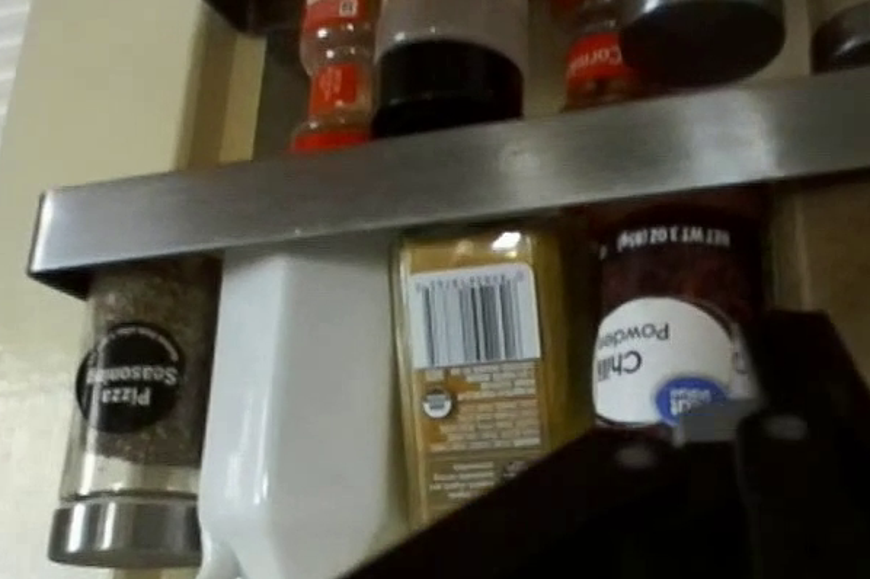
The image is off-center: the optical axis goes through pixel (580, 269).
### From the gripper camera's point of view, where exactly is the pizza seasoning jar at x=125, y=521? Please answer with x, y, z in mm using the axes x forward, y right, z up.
(278, -119, -66)

